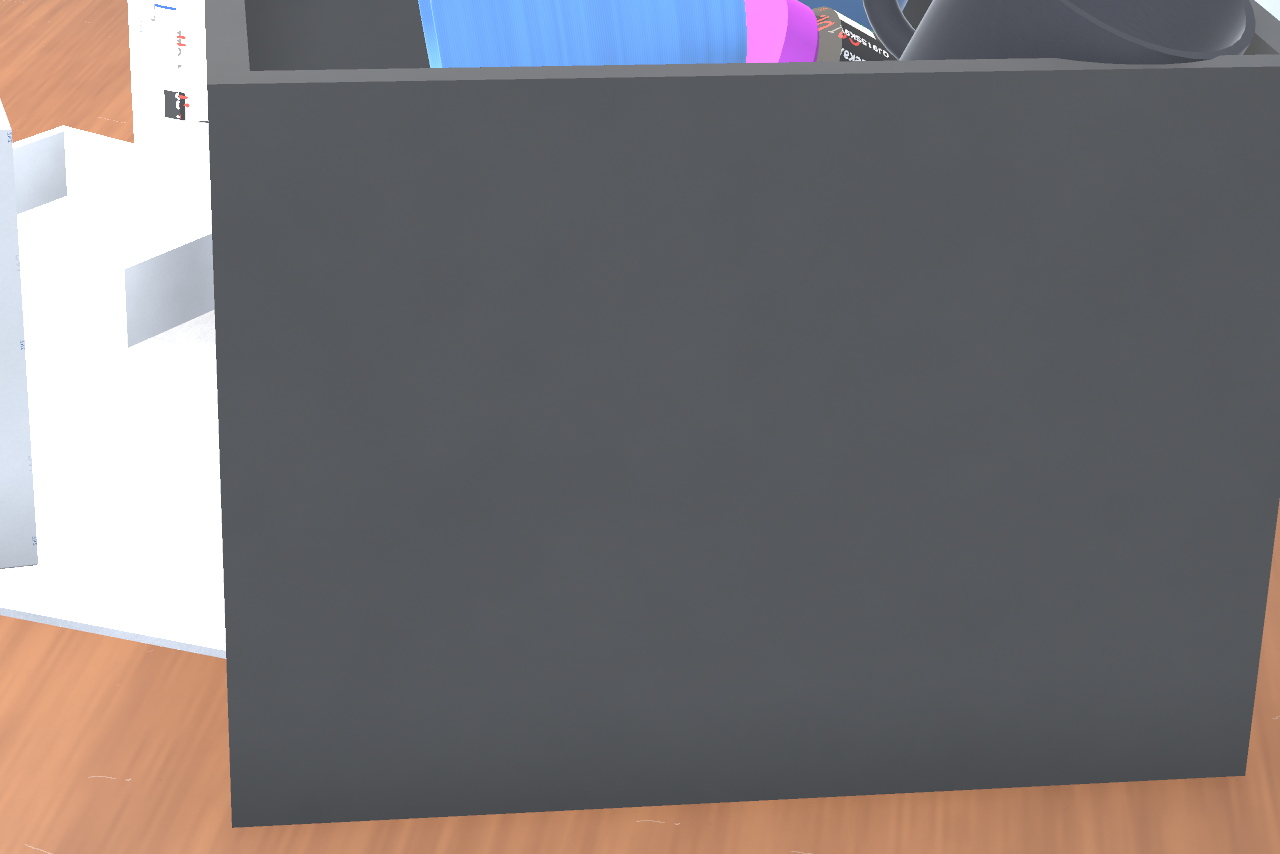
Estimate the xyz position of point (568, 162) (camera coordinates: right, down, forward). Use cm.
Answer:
(-1.9, -6.9, 78.1)

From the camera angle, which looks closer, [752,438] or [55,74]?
[752,438]

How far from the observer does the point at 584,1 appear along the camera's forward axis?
2.832ft

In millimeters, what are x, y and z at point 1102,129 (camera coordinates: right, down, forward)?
(124, -80, 798)

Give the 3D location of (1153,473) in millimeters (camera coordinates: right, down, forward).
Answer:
(145, 13, 843)

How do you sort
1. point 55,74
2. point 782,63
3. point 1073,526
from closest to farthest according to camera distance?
point 782,63 → point 1073,526 → point 55,74

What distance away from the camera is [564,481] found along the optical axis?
32.19 inches

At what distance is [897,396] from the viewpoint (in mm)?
822

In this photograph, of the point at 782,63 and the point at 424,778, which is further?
the point at 424,778

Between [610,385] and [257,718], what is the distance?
138 millimetres

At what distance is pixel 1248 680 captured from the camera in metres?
0.875

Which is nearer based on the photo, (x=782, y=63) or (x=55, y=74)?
(x=782, y=63)

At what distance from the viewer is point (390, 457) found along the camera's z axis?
0.807 m

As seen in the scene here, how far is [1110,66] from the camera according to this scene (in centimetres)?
79.4

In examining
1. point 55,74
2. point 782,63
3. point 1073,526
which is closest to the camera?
point 782,63

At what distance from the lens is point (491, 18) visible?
2.811 feet

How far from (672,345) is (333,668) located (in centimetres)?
13.2

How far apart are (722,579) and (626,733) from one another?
0.180 ft

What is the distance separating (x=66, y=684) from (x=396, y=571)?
0.159 m

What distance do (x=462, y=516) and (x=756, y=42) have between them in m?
0.190

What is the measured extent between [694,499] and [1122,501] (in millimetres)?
123

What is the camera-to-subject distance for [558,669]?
84.1 centimetres

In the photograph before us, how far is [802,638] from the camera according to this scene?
2.783 ft
